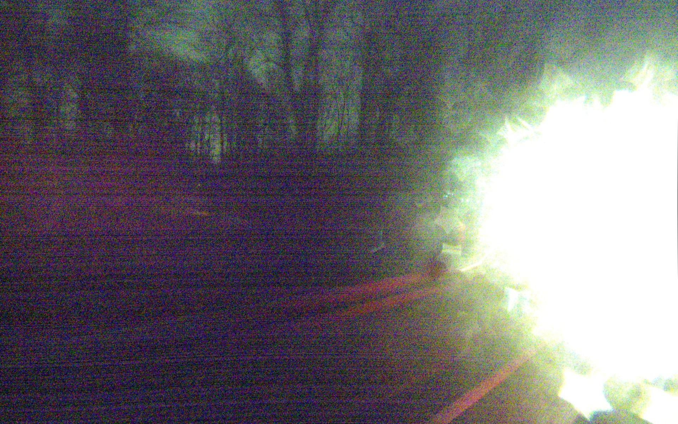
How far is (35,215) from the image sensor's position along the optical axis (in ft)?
23.4

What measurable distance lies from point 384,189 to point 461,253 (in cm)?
352

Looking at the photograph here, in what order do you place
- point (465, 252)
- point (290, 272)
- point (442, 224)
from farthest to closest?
point (290, 272) → point (465, 252) → point (442, 224)

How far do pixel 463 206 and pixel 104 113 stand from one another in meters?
10.8

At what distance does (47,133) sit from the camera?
8429mm

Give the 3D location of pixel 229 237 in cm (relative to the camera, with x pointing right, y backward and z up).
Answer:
(-869, -2903, -235)

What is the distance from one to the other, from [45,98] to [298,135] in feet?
65.2

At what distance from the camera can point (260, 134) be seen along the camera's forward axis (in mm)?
28478

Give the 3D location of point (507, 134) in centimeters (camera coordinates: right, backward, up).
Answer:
(1657, -3348, 676)

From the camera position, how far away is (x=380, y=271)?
54.6 ft

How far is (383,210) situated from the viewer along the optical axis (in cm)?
913

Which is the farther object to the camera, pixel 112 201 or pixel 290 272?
pixel 290 272

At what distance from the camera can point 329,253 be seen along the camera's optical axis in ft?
29.5

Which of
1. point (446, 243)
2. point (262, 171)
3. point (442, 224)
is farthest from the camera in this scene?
point (262, 171)

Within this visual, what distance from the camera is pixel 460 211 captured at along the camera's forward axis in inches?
444

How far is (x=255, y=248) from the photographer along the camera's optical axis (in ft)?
62.5

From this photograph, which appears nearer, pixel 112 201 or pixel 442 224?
pixel 112 201

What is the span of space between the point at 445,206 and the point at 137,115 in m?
9.47

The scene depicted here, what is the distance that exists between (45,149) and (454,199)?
11879 millimetres

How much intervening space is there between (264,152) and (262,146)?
164 inches

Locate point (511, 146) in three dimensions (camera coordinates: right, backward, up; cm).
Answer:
(1947, -3844, 647)

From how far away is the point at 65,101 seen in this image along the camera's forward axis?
7.35m

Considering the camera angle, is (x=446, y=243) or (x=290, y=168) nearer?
(x=446, y=243)
